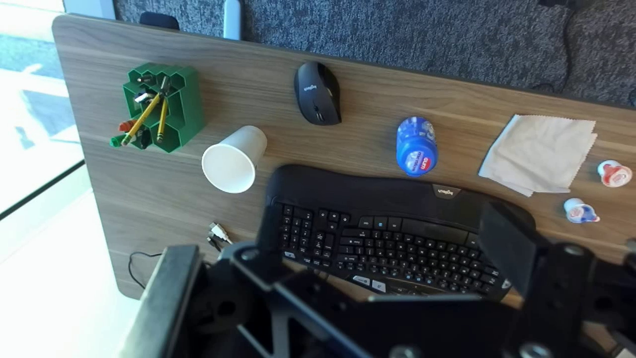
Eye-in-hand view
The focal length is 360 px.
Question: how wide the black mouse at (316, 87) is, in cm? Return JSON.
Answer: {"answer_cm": 6.7}

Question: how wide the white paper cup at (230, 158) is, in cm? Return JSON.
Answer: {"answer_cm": 11.1}

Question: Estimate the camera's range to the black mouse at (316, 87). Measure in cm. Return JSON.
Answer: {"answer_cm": 54.5}

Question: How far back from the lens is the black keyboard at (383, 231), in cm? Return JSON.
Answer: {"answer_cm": 63.2}

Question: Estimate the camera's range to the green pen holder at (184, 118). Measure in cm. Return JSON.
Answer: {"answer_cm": 59.5}

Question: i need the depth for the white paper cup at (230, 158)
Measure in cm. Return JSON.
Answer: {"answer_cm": 61.5}

